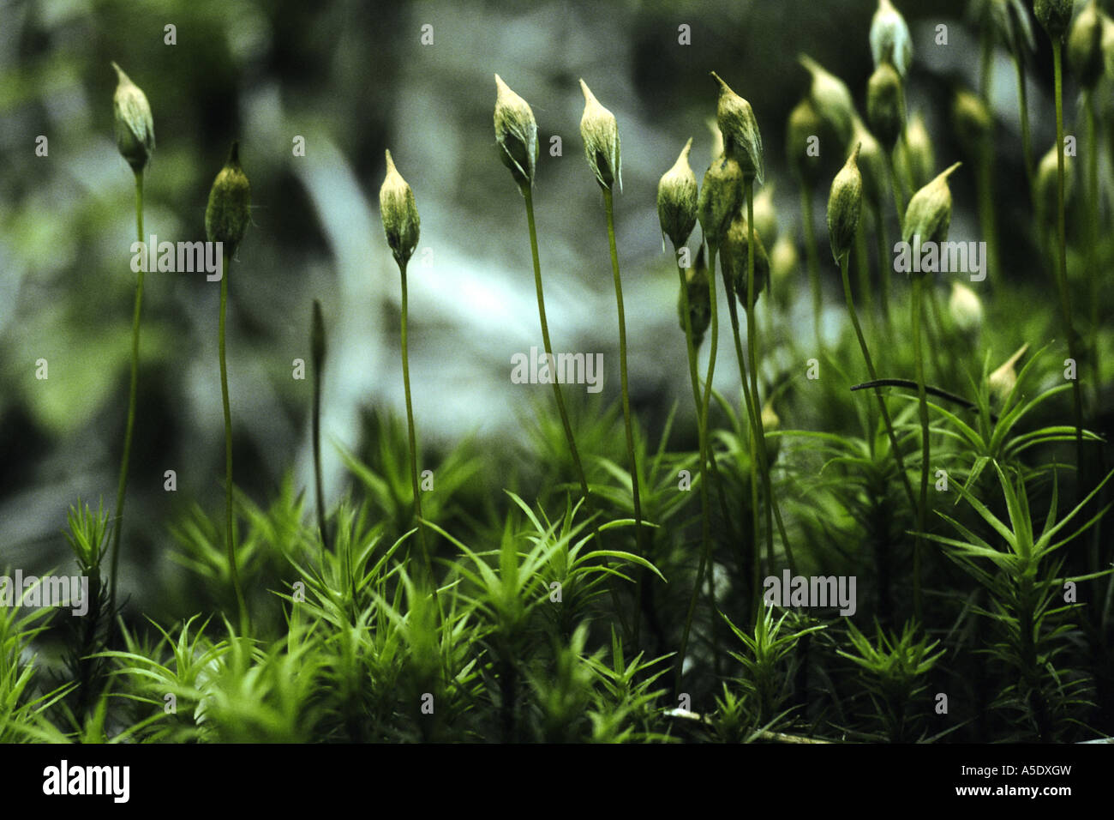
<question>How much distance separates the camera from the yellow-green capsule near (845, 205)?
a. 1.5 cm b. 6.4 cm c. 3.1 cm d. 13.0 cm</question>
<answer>b.</answer>
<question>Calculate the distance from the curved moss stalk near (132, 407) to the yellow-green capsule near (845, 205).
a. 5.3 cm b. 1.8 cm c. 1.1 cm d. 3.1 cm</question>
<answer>a.</answer>
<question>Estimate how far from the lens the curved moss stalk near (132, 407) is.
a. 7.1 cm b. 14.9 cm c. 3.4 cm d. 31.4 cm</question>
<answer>a.</answer>
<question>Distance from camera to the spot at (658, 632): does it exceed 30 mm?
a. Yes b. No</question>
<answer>a.</answer>
